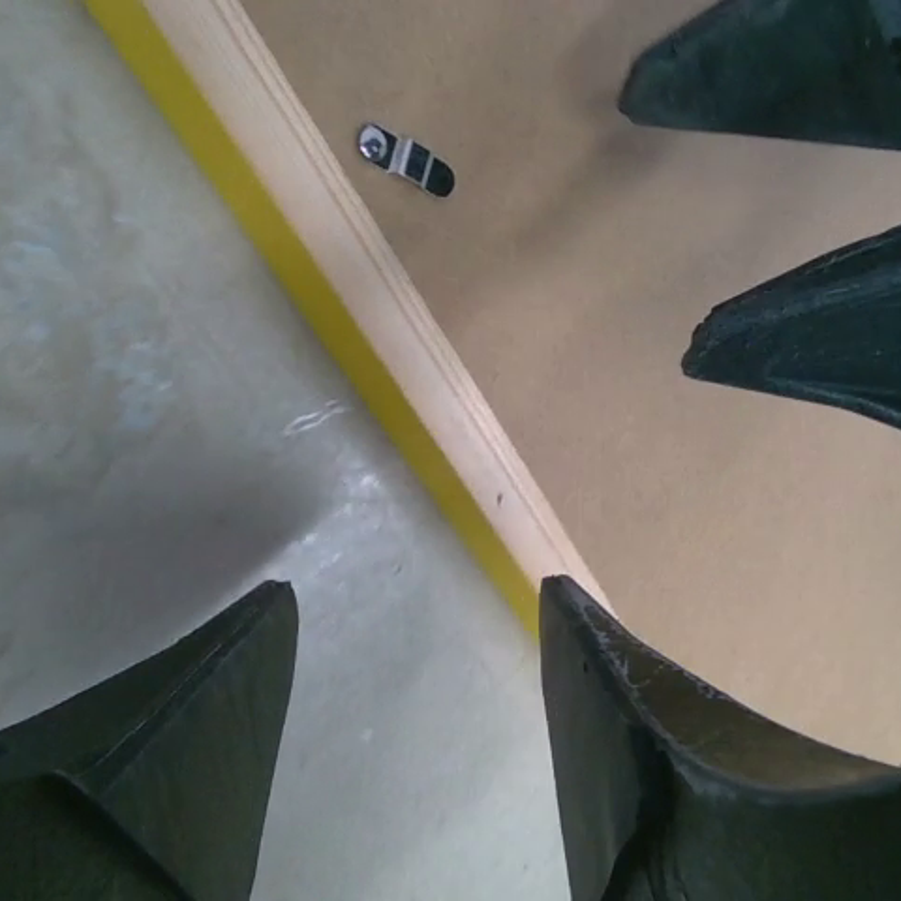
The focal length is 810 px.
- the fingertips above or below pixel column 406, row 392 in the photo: below
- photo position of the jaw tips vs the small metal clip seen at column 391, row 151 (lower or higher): lower
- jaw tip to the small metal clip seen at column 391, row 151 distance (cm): 9
